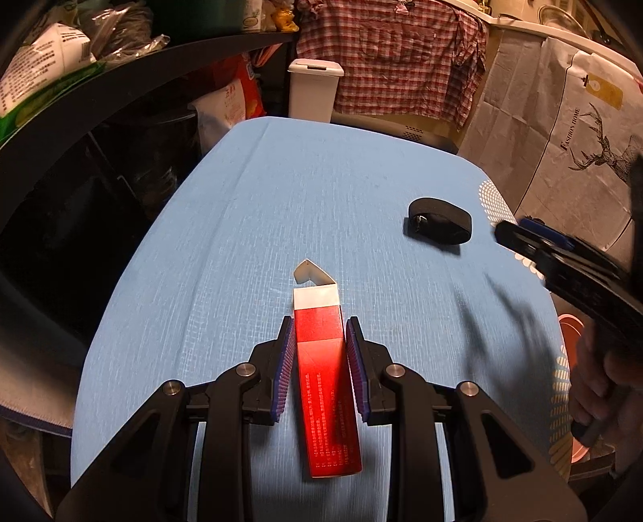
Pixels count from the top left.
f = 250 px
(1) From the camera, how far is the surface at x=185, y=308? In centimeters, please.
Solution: approx. 16 cm
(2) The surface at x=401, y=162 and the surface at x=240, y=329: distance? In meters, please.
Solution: approx. 0.31 m
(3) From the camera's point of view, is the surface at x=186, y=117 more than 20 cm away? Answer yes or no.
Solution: yes
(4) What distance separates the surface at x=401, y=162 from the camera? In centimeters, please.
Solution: approx. 33 cm
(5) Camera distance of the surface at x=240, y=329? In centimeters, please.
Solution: approx. 16 cm
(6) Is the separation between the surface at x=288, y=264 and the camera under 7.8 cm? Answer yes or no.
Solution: no
